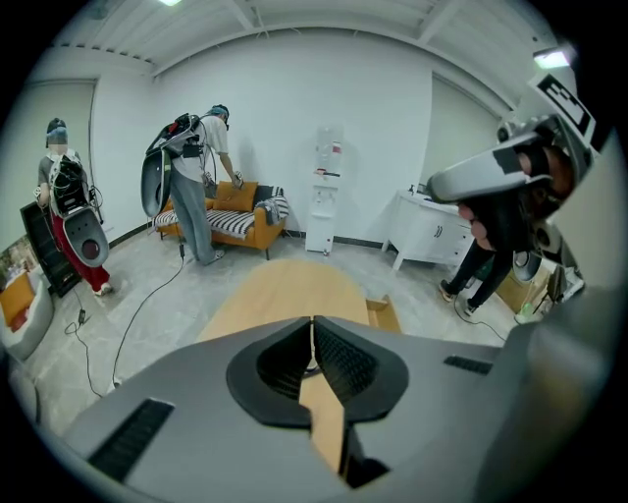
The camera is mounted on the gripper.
Which of these two is further from the camera: pixel (201, 222), pixel (406, 276)? pixel (406, 276)
I'd like to know the distance between pixel (421, 146) and pixel (189, 211). I need it in feet. Digits only. 7.8
Find the distance between the orange sofa and the camera. I need it in feet. Digits only. 4.0
Find any table and give the pixel. (284, 291)
